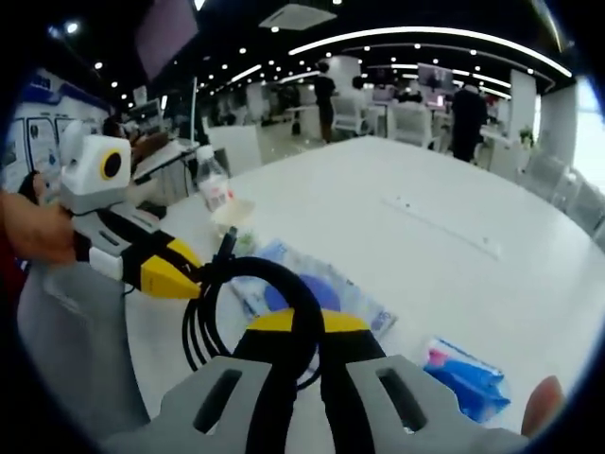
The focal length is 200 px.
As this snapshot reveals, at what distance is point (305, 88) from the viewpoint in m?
4.079

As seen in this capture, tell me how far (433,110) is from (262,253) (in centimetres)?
323.6

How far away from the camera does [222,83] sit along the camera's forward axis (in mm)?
3677

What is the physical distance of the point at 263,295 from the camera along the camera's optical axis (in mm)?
253

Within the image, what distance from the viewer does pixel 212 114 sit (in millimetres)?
3723

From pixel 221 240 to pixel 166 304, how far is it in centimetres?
16.6

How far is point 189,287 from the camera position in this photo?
0.122 meters

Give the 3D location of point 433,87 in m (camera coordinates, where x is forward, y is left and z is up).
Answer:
(2.081, -1.938, 2.078)

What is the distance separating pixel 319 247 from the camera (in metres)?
0.331

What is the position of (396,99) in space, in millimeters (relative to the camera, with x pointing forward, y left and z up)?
(2651, -1501, 2065)

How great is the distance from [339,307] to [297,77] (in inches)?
214.55

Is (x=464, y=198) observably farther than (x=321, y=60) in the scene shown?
No

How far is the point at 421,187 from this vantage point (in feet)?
1.571

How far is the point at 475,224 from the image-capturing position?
32.8cm

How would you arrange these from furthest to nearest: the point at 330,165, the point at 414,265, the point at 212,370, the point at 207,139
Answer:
the point at 207,139, the point at 330,165, the point at 414,265, the point at 212,370

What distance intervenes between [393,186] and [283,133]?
4.832m

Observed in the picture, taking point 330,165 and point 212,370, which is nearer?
point 212,370
